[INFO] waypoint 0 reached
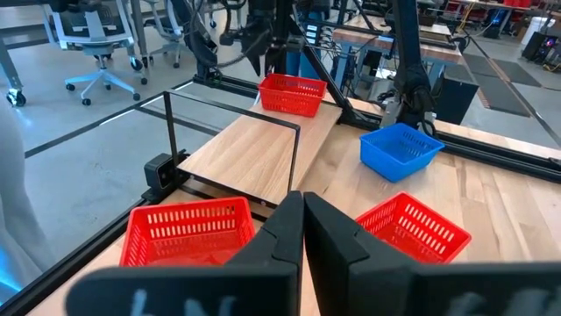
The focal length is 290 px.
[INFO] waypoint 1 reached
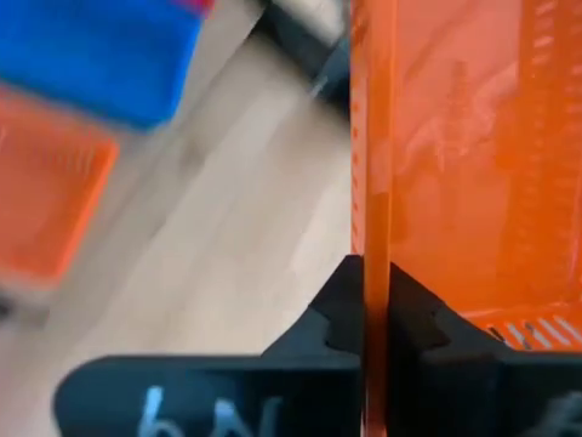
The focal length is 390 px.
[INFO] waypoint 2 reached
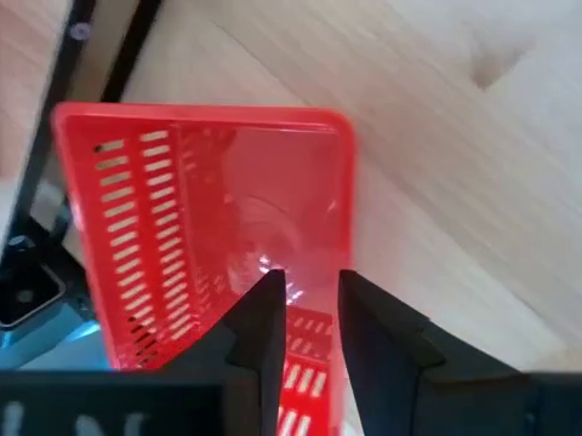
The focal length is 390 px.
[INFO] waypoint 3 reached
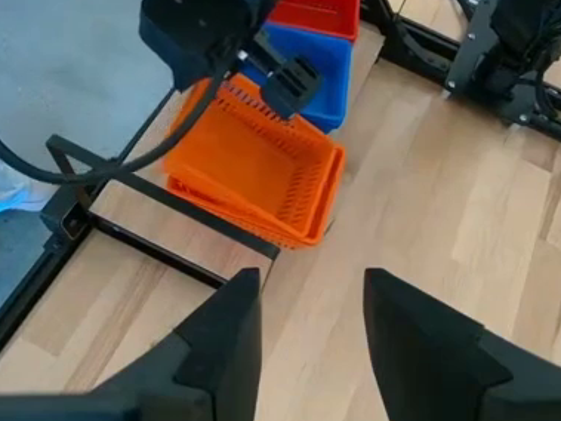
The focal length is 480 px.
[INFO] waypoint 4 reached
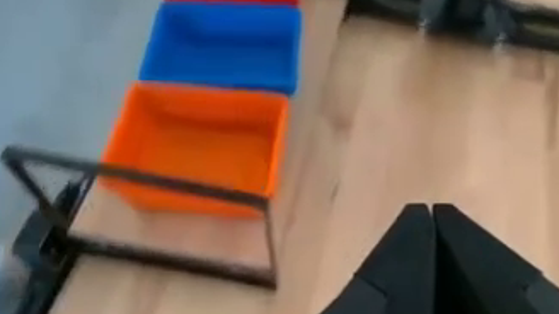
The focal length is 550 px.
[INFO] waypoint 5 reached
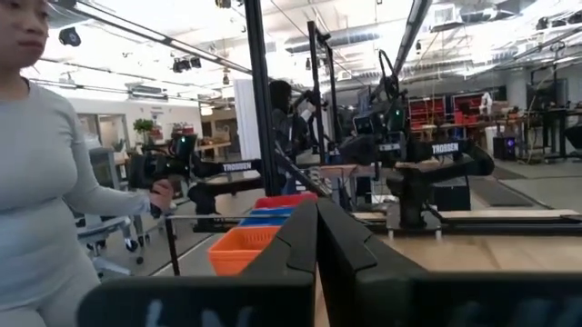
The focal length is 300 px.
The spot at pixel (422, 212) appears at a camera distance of 0.753 m.
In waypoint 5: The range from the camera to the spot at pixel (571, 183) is 3.586 m.
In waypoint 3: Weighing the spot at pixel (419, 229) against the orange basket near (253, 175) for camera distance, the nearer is the orange basket near (253, 175).
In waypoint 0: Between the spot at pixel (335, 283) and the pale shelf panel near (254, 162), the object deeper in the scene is the pale shelf panel near (254, 162).
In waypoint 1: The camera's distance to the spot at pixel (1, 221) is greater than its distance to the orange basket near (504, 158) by 0.140 m.
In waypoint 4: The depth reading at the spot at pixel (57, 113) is 1.632 m.
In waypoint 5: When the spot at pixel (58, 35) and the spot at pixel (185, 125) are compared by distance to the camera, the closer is the spot at pixel (58, 35).
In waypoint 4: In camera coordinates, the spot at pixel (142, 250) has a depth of 0.550 m.
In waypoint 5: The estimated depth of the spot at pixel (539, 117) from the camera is 4.719 m.
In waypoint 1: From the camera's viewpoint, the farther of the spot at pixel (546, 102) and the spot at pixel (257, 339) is the spot at pixel (257, 339).
